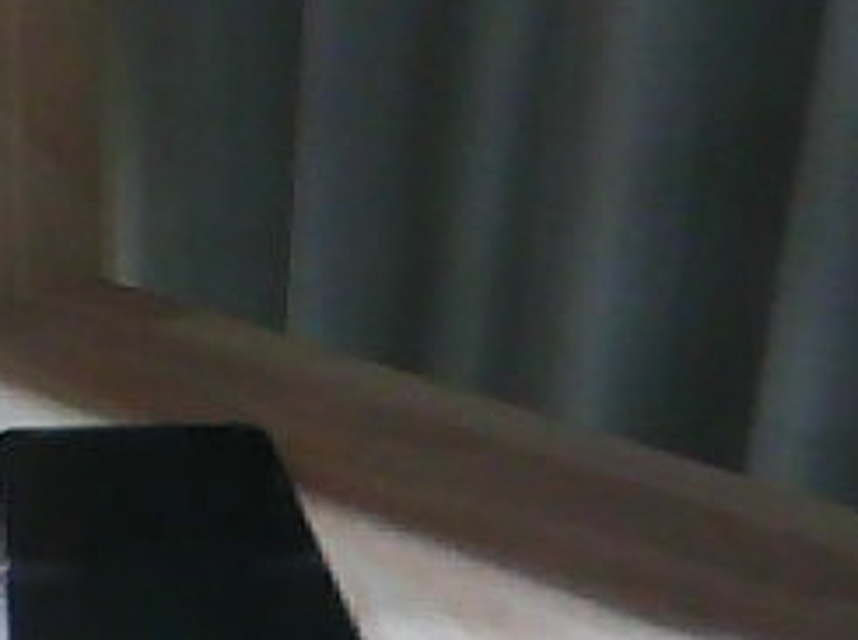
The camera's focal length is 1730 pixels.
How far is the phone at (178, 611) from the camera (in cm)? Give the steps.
Real size ≈ 7.7 cm
Edges: (4, 620), (343, 603)
Size in pixels = sqrt((343 - 4)^2 + (620 - 603)^2) = 339 px
Distance from the camera = focal length * real size / size in pixels = 1730 * 7.7 / 339 = 39.3 cm
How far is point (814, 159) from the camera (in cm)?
51.0
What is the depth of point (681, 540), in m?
0.460
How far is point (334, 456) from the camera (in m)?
0.504
